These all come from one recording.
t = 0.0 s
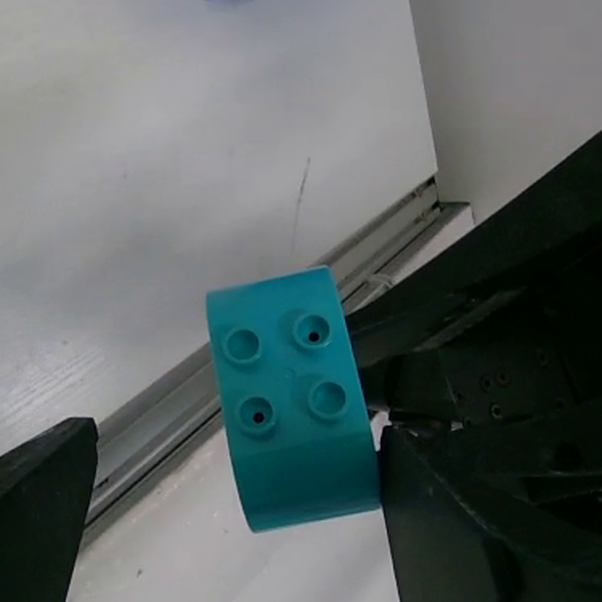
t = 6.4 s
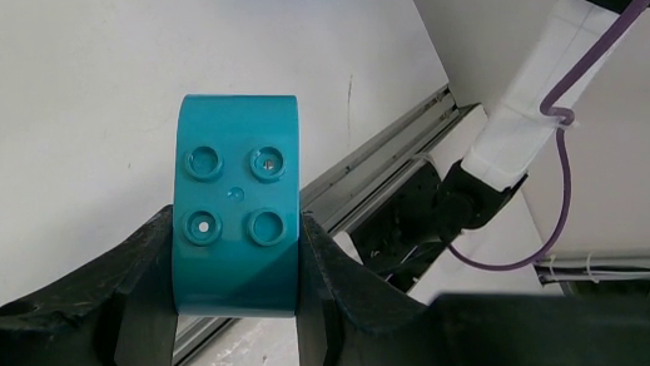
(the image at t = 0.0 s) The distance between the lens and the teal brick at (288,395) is 14.0 cm.
